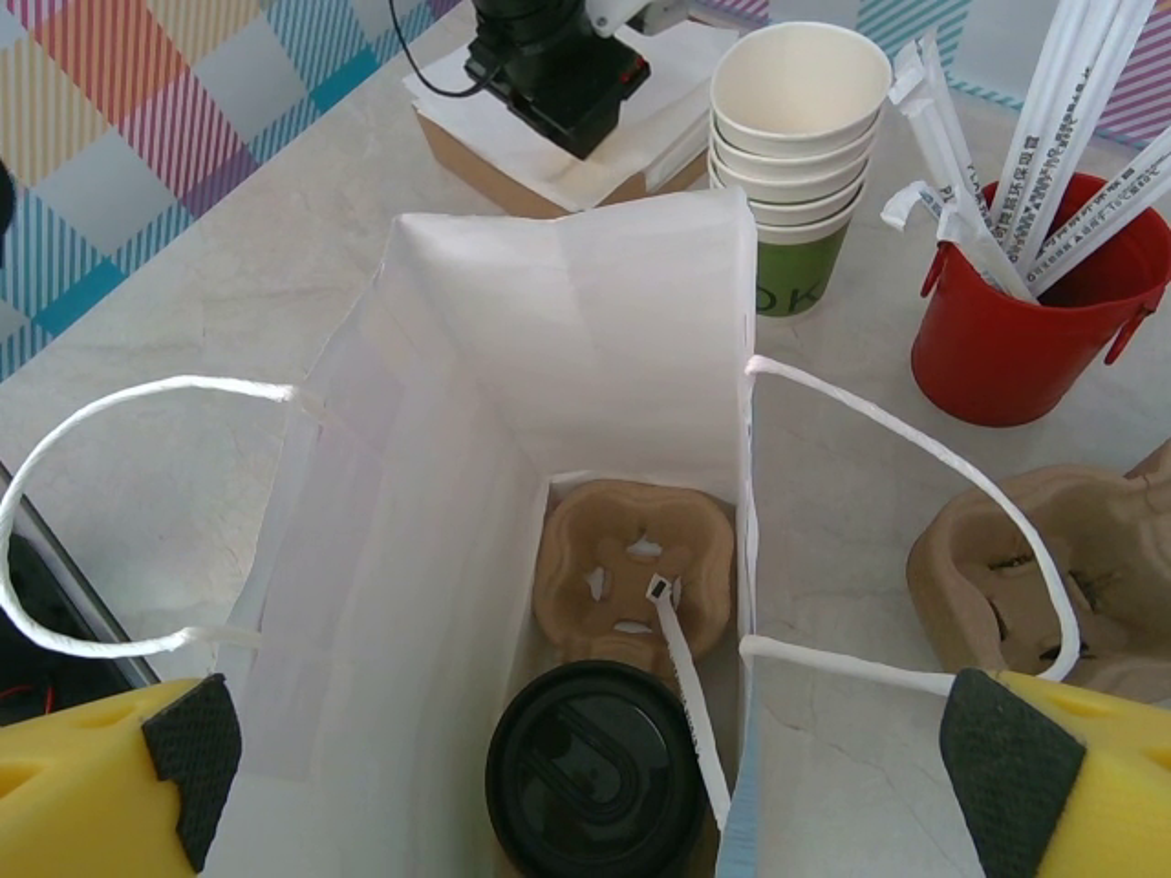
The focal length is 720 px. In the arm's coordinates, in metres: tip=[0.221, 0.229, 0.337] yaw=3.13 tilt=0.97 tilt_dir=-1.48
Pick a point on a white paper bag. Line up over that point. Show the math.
White paper bag: pixel (515, 355)
Spot straight below the gripper: (665, 796)
Gap right in the image ≈ -0.048 m
Gap up in the image ≈ 0.157 m
Image right, in the arm's axes = (cos(yaw), sin(yaw)) = (cos(3.13), sin(3.13)) = (-1.000, 0.012)
Image up, in the arm's axes = (-sin(yaw), cos(yaw)) = (-0.012, -1.000)
Move = gap right * image right + gap up * image up = -0.048 * (-1.000, 0.012) + 0.157 * (-0.012, -1.000) = (0.046, -0.158) m
Target = tip + move = (0.221, 0.229) + (0.046, -0.158) = (0.267, 0.071) m
Length of the move = sqrt(0.046^2 + (-0.158)^2) = 0.165 m
Lined up to begin with (within 0.02 m)? 0.165 >= 0.02, so no
